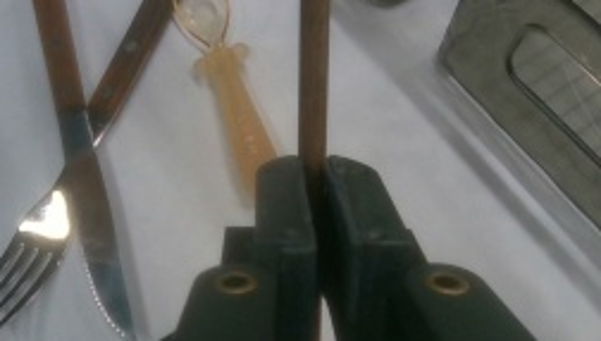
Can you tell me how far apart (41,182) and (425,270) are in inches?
7.87

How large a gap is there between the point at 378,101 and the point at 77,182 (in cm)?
14.0

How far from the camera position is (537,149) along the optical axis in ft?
0.73

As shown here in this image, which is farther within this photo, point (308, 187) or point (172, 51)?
point (172, 51)

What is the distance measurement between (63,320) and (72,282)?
1.5cm

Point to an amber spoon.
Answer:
(227, 91)

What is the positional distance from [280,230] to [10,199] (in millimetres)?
190

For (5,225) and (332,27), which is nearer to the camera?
(5,225)

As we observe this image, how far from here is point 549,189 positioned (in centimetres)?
22.9

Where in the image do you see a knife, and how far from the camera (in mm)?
[84, 199], 215 mm

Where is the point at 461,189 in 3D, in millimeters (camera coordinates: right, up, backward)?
(69, -8, -228)

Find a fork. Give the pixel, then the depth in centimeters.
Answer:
(17,270), 20.5 centimeters

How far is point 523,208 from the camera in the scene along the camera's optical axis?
0.23 meters

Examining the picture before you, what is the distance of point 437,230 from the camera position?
220 mm

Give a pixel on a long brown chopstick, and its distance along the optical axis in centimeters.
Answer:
(313, 20), 8.4 centimeters

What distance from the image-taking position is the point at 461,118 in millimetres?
242

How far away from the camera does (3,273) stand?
0.20 m

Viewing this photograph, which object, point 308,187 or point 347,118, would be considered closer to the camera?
point 308,187

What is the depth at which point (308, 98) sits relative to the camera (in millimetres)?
86

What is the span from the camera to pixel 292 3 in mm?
266

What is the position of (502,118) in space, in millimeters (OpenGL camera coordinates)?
(88, 23, -233)
